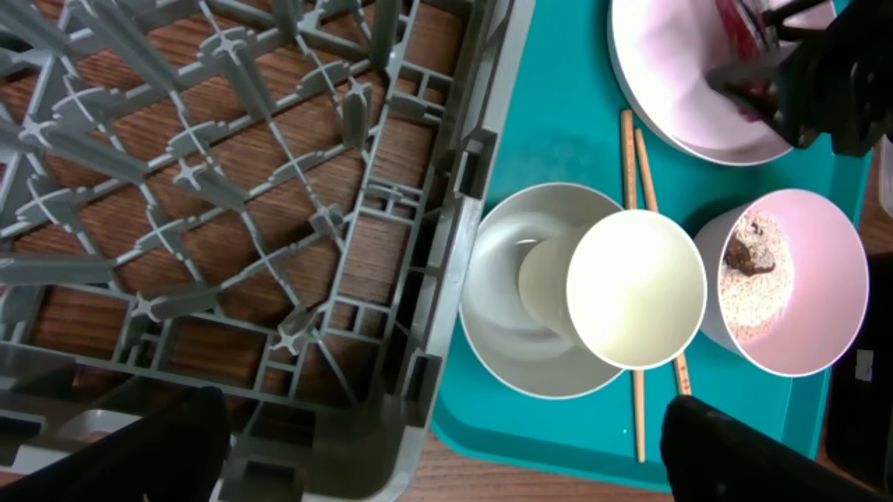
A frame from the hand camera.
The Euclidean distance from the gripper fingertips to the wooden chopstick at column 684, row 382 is 28 cm.
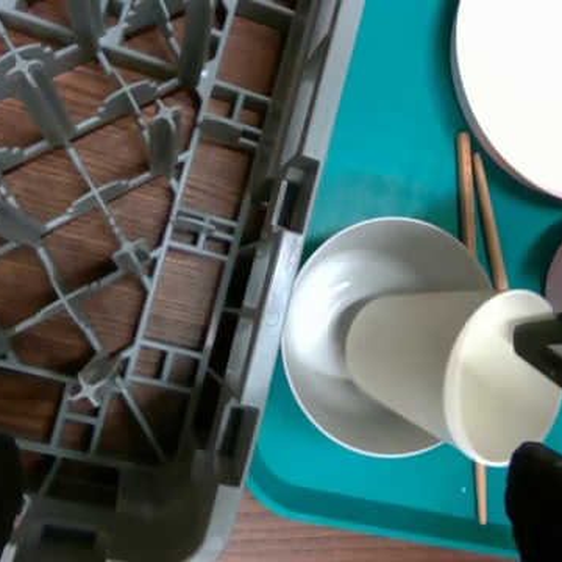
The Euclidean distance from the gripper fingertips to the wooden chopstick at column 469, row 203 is 26 cm.
